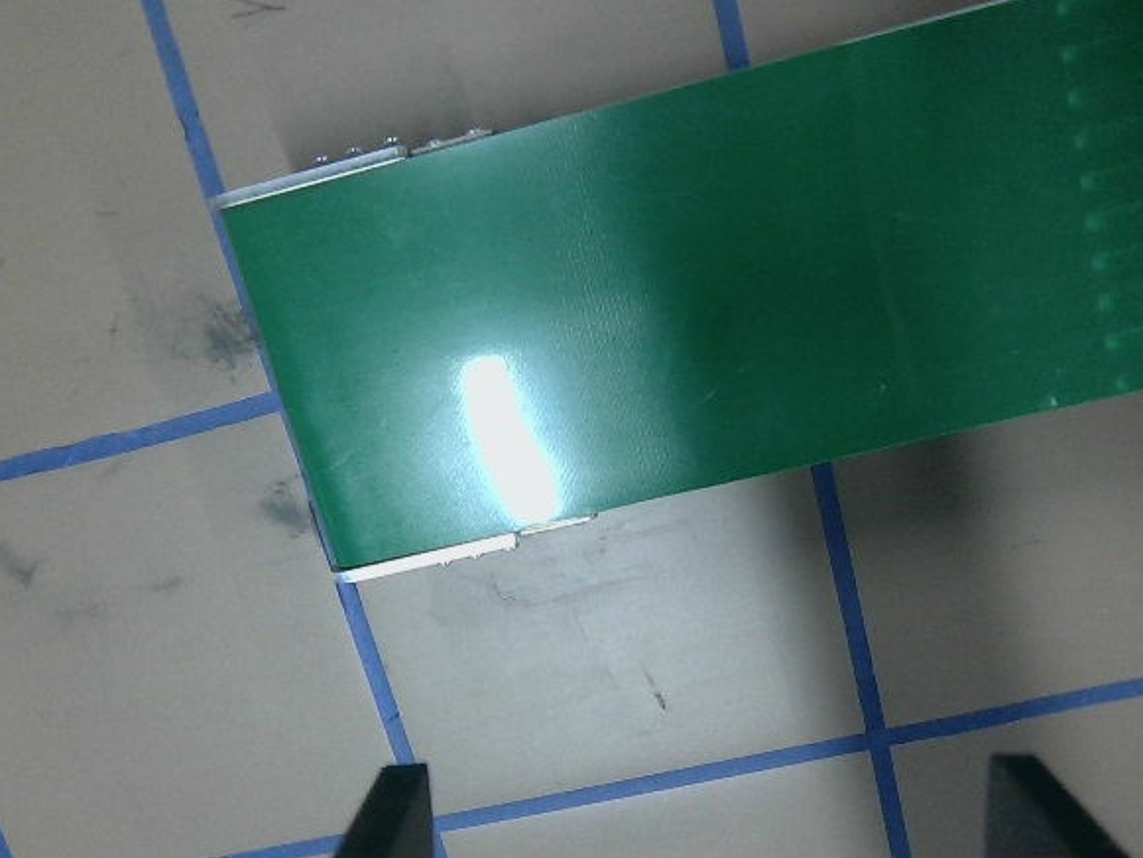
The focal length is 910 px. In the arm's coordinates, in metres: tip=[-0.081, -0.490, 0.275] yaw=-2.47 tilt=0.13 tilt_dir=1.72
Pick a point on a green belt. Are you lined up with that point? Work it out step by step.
Green belt: at (968, 219)
Where the gripper would land: (696, 484)
Gap right in the image: about 0.101 m
Gap up in the image: about 0.101 m
Image right, in the arm's axes = (cos(yaw), sin(yaw)) = (cos(-2.47), sin(-2.47)) = (-0.783, -0.622)
Image up, in the arm's axes = (-sin(yaw), cos(yaw)) = (0.622, -0.783)
Move = gap right * image right + gap up * image up = 0.101 * (-0.783, -0.622) + 0.101 * (0.622, -0.783) = (-0.016, -0.142) m
Target = tip + move = (-0.081, -0.490) + (-0.016, -0.142) = (-0.097, -0.632) m
Distance to move = sqrt((-0.016)^2 + (-0.142)^2) = 0.143 m
Lined up (within 0.02 m)? 0.143 >= 0.02, so no
